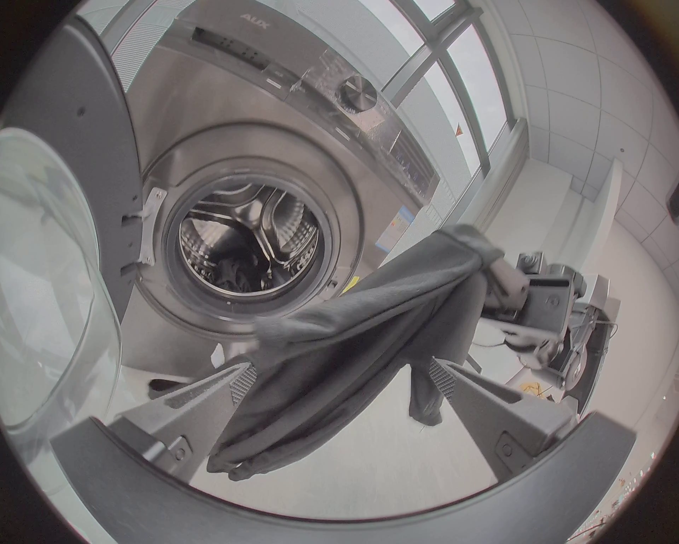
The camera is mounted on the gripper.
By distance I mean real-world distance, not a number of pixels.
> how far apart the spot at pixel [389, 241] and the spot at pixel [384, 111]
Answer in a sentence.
A string stretched from the spot at pixel [389, 241] to the spot at pixel [384, 111] would measure 27.8 cm.
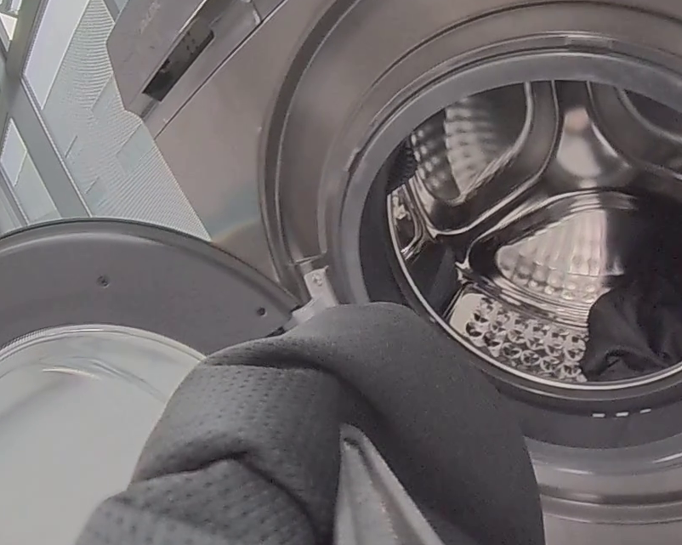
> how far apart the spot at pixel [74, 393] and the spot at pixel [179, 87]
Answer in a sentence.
A string stretched from the spot at pixel [74, 393] to the spot at pixel [179, 87] would measure 26.6 cm.
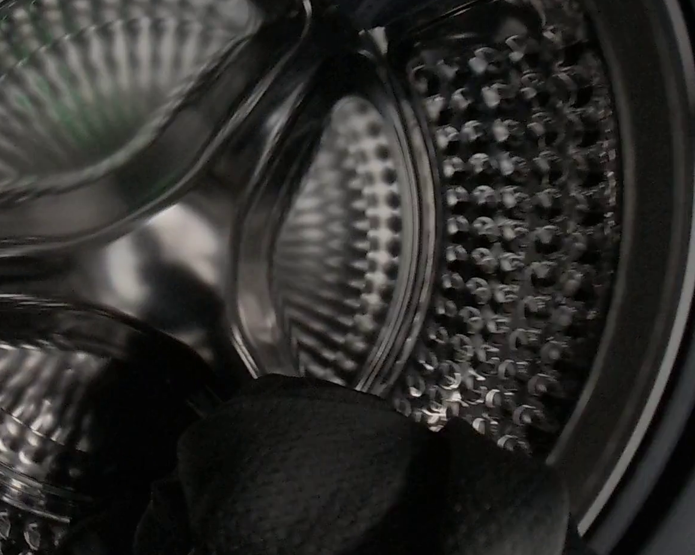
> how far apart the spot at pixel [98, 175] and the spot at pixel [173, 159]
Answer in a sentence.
A string stretched from the spot at pixel [98, 175] to the spot at pixel [173, 159] would measure 4.6 cm.
